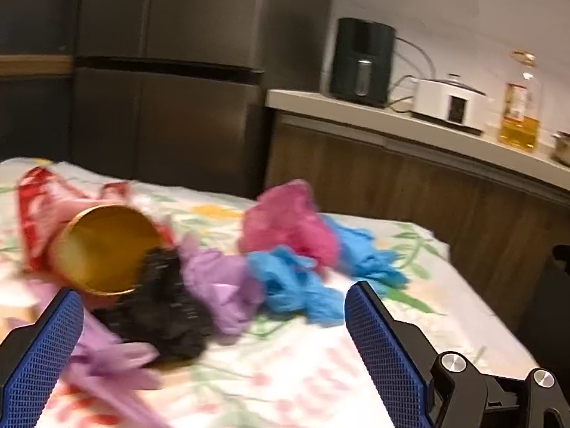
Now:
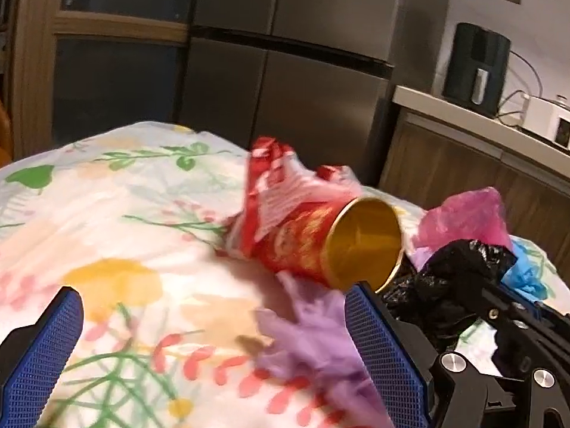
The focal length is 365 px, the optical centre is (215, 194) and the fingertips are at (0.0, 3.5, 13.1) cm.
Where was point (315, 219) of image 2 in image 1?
[61, 232]
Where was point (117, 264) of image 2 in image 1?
out of view
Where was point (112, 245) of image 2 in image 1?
out of view
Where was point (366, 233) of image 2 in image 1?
[108, 239]
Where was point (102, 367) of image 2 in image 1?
out of view
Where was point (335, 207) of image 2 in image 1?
[71, 220]
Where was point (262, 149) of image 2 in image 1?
[30, 177]
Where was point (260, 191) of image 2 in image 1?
[33, 214]
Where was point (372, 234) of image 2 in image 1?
[117, 239]
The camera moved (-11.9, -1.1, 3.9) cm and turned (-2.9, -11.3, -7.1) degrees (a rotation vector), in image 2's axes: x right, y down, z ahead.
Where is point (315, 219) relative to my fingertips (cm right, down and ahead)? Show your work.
Match in image 1: (61, 232)
Lens distortion: too large to triangulate
Depth by eye: about 20.7 cm
Right of the camera: about 5.8 cm
Down from the camera: about 1.5 cm
Offset = (right, down, depth) - fingertips = (5.8, 1.5, 20.7) - (0.0, 3.5, 13.1) = (5.8, -2.0, 7.6) cm
Would the fingertips close on that exact spot? no
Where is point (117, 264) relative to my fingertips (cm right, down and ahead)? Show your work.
Match in image 1: out of view, so can't triangulate
Depth by eye: about 23.9 cm
Right of the camera: about -6.7 cm
Down from the camera: about 4.7 cm
Offset = (right, down, depth) - fingertips = (-6.7, 4.7, 23.9) - (0.0, 3.5, 13.1) = (-6.7, 1.2, 10.8) cm
Would the fingertips close on that exact spot? no
